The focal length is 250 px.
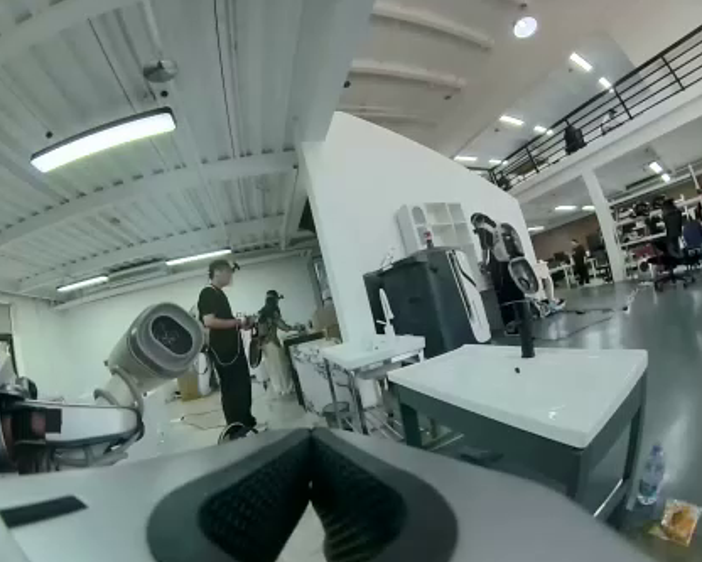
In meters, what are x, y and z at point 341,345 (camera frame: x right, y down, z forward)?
(-0.068, 0.501, 1.955)

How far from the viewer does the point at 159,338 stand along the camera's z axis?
18.4 centimetres

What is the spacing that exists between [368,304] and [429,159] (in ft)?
9.804

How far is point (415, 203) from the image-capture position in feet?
10.941

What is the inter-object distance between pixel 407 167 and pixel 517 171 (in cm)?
486.4

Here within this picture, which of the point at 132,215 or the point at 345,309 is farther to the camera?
the point at 132,215

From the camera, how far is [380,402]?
1965mm

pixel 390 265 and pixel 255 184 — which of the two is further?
pixel 255 184

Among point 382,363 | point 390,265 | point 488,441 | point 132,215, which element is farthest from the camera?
point 132,215

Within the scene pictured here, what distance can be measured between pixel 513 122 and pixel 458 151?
212.0cm

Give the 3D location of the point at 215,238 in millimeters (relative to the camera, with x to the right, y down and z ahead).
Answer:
(-2251, -743, 3902)

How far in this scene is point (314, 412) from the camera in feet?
6.770

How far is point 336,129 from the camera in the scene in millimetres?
3427

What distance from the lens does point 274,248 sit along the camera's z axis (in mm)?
4766

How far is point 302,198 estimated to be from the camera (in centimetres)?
335.1

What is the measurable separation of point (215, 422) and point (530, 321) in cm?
351.6

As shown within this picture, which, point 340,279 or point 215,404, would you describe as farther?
point 215,404

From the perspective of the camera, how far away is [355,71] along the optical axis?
16.723 ft

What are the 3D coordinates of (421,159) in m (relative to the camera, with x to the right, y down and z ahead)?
(1.112, -1.894, 3.827)

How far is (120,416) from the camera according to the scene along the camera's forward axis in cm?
14.7

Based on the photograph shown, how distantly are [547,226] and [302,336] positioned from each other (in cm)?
806.7

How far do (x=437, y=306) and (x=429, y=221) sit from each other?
1823 mm

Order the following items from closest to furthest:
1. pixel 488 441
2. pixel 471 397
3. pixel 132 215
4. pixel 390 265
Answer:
pixel 488 441, pixel 471 397, pixel 390 265, pixel 132 215
